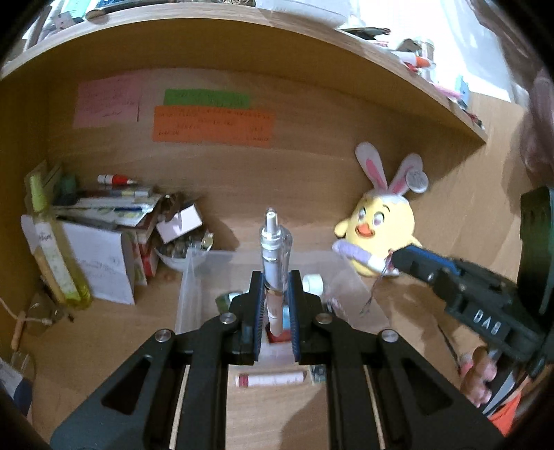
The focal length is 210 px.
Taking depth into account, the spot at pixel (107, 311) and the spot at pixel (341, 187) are 510 mm apart.
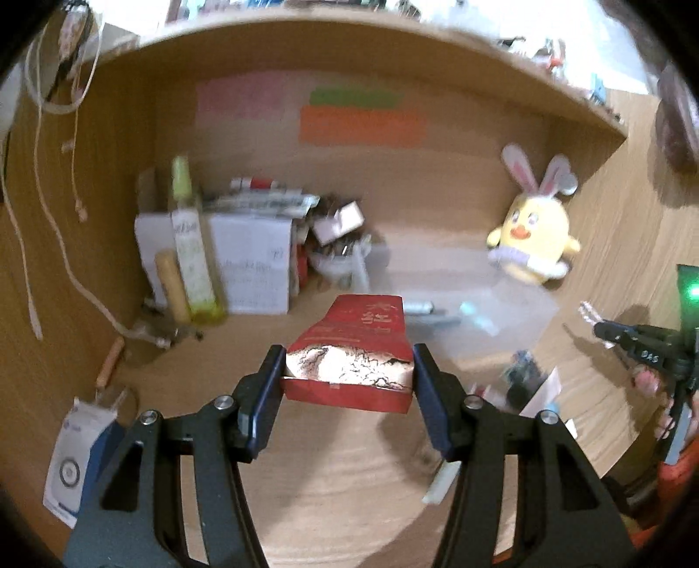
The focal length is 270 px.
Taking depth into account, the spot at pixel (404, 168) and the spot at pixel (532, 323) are 327 mm apart.
